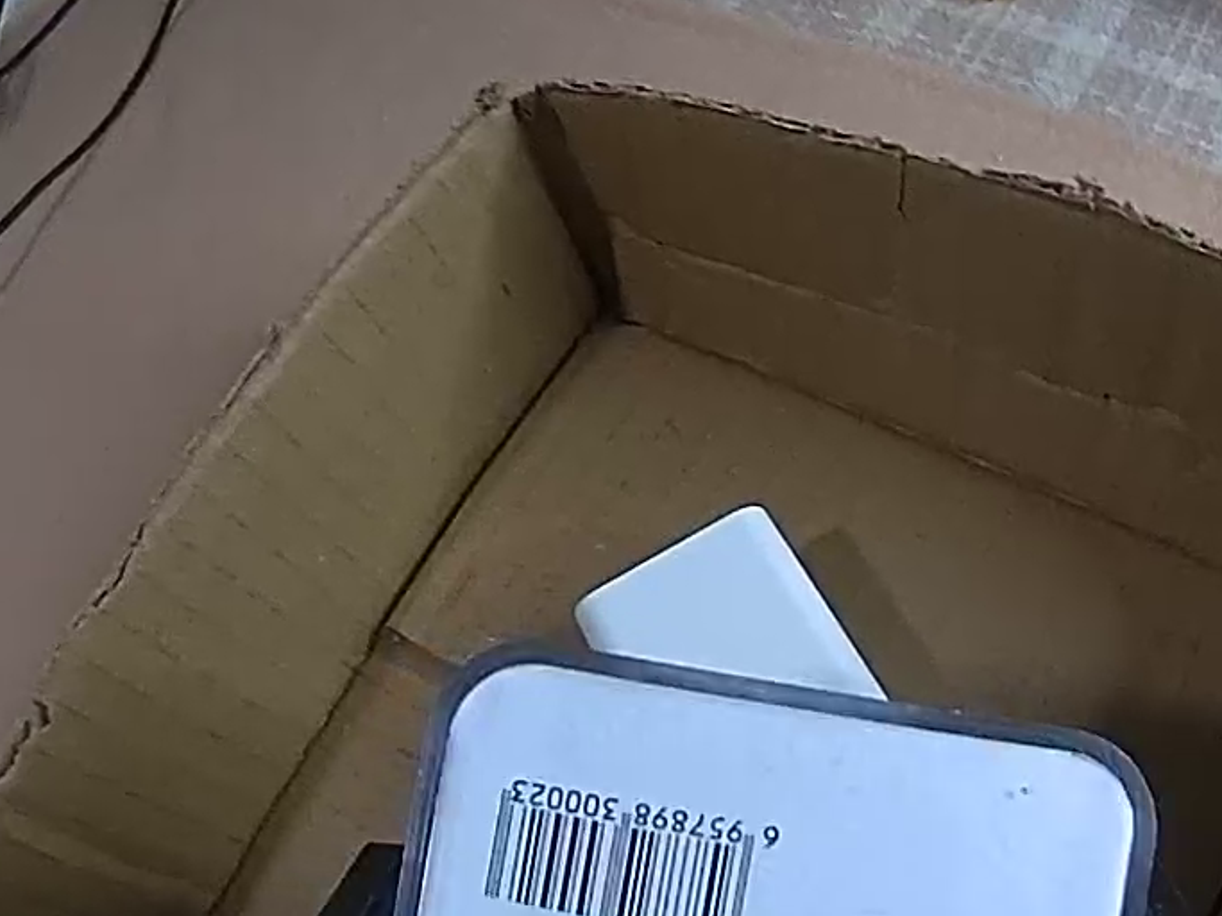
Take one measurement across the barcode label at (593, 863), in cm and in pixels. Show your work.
Real size ≈ 2.3 cm
Opposite edges: (492, 847), (744, 889)
Apparent size = √((744 - 492)² + (889 - 847)²) = 255 px
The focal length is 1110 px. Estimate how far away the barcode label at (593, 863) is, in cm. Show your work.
Depth = focal length × real size / apparent size = 1110 × 2.3 / 255 = 10.0 cm
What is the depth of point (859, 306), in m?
0.186
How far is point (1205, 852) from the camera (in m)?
0.160
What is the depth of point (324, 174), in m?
0.268
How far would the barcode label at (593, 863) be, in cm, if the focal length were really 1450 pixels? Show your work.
Depth = focal length × real size / apparent size = 1450 × 2.3 / 255 = 13.1 cm
